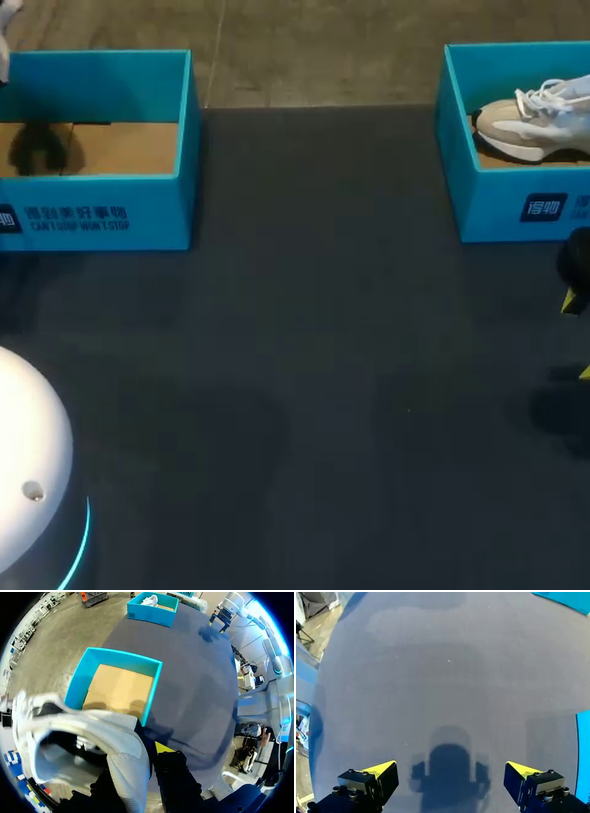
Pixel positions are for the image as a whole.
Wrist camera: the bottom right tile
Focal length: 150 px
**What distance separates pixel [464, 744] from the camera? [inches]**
9.5 inches

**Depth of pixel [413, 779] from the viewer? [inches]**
9.1 inches

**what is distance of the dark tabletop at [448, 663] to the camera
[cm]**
27.9 centimetres

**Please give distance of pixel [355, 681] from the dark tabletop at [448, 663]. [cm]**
20.2 centimetres

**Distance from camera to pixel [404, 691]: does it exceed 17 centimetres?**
yes

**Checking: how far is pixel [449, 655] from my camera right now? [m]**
0.284 metres

